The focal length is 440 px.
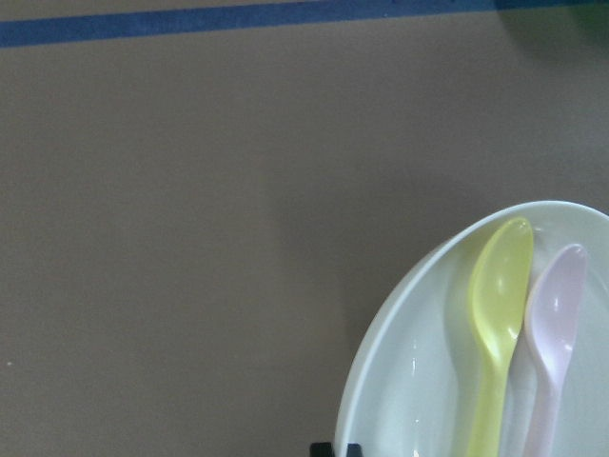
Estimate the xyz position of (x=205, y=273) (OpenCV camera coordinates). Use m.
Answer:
(-0.044, 0.019, 0.194)

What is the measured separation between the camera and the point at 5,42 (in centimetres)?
17.2

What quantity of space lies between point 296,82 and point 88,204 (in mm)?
104

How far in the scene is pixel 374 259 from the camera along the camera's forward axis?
8.32 inches

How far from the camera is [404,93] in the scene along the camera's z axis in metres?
0.21

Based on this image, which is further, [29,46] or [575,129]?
[575,129]

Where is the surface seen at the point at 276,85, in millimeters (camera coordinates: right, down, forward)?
(-13, -65, 198)

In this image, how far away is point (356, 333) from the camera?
8.27 inches

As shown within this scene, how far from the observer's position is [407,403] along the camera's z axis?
0.17 metres

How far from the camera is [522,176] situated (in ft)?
0.76

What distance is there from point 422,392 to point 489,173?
117 mm

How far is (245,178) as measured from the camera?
19.6 centimetres

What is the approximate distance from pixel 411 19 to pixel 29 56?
0.17 m

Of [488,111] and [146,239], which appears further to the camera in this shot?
[488,111]

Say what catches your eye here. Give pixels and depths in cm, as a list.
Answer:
- plate (418, 382): 17.5 cm

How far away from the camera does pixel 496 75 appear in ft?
0.74

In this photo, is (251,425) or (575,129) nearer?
(251,425)

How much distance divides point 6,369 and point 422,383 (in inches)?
6.55
